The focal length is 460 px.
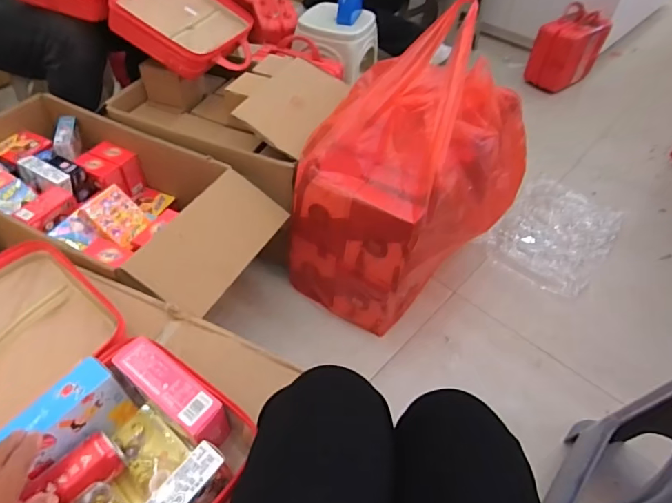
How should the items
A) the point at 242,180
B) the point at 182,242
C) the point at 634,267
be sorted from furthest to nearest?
the point at 634,267, the point at 242,180, the point at 182,242

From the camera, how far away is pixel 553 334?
117.6 cm

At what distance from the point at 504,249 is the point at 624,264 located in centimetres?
45.1

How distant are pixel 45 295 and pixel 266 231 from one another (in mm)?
380

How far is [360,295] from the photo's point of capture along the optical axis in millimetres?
1017

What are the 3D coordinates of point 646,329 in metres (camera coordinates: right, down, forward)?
(0.768, 0.192, 1.163)

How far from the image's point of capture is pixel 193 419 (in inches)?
20.75

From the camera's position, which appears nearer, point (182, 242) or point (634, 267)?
point (182, 242)

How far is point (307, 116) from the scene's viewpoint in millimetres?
1049

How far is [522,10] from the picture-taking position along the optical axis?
2.007 m

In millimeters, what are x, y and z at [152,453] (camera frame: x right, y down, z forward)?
(-231, 254, 583)

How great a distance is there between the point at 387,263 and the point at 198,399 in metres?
0.472

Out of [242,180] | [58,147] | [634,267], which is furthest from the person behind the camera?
[634,267]

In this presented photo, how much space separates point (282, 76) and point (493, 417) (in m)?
0.844

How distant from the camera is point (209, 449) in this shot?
51.3cm

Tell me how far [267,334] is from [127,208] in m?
0.404

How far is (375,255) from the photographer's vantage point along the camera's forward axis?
2.991ft

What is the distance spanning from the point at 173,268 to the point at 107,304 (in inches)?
5.68

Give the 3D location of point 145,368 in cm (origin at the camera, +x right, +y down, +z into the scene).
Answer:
(-23.1, 14.2, 55.9)

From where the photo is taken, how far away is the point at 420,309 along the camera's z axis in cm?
114.3

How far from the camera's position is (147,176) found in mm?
1124

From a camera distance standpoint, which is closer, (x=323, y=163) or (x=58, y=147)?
(x=323, y=163)

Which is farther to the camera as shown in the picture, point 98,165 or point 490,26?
point 490,26
